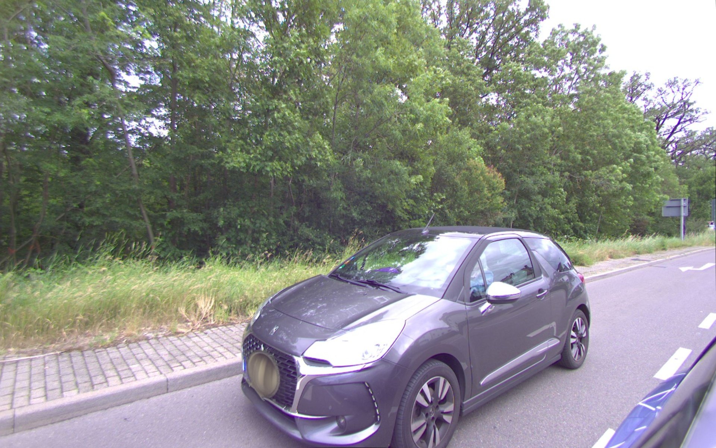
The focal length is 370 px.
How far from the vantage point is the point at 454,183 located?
1687 centimetres

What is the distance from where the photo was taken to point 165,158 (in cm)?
1061

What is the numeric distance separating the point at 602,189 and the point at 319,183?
872 inches

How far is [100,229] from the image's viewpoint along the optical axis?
41.5 feet

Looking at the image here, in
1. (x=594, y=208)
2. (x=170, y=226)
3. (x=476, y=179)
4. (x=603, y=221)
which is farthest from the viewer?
(x=603, y=221)

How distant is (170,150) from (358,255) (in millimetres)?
10295

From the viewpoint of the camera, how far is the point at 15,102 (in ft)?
25.1

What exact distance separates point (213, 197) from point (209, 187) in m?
0.49

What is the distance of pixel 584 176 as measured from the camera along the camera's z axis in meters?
23.3

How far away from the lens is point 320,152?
1095 centimetres

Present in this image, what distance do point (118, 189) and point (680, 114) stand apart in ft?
198

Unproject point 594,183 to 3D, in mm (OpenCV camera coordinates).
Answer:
(15776, -2290, 24186)

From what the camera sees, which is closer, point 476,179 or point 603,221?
point 476,179

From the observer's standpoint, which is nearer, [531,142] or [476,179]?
[476,179]

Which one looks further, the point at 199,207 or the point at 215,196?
the point at 199,207

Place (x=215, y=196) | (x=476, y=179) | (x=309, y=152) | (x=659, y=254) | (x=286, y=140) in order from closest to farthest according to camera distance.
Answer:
(x=286, y=140) → (x=309, y=152) → (x=215, y=196) → (x=476, y=179) → (x=659, y=254)

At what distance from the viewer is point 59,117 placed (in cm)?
893

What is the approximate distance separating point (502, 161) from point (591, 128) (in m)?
9.54

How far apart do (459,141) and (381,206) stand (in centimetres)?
518

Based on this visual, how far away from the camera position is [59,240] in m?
12.7

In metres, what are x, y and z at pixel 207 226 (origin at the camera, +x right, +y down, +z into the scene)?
(-4.81, 0.21, 12.25)

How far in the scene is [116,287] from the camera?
5045 mm

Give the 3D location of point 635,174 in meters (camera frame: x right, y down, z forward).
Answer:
(19.88, -3.07, 26.09)
